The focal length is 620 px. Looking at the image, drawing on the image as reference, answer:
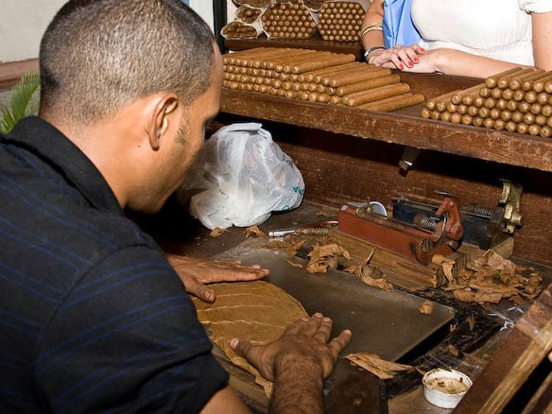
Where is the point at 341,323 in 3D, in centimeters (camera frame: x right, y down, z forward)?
(24, 42, 223)

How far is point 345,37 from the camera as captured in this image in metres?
4.66

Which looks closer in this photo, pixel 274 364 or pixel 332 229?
pixel 274 364

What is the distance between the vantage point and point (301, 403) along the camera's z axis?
5.31 ft

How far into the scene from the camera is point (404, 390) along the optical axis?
6.34 feet

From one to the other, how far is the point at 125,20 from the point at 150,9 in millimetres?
73

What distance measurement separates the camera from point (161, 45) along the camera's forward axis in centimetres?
142

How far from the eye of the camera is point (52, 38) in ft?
4.69

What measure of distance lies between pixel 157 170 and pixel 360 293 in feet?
3.94

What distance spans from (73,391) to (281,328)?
1148 mm

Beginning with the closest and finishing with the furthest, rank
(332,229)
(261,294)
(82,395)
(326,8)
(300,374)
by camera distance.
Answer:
1. (82,395)
2. (300,374)
3. (261,294)
4. (332,229)
5. (326,8)

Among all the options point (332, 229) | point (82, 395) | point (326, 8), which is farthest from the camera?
point (326, 8)

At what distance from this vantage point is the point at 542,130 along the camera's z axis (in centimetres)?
227

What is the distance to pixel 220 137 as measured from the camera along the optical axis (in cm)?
335

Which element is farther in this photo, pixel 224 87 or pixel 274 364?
pixel 224 87

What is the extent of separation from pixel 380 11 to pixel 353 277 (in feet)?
6.27

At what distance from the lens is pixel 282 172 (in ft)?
11.3

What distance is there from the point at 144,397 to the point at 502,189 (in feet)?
7.07

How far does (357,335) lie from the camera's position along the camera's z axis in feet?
7.05

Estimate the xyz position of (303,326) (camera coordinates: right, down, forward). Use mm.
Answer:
(95, 406, 2113)

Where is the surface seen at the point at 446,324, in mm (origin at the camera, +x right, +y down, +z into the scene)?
(614, 423, 2238)

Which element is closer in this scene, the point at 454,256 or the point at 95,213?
the point at 95,213

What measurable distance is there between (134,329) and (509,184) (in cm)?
207
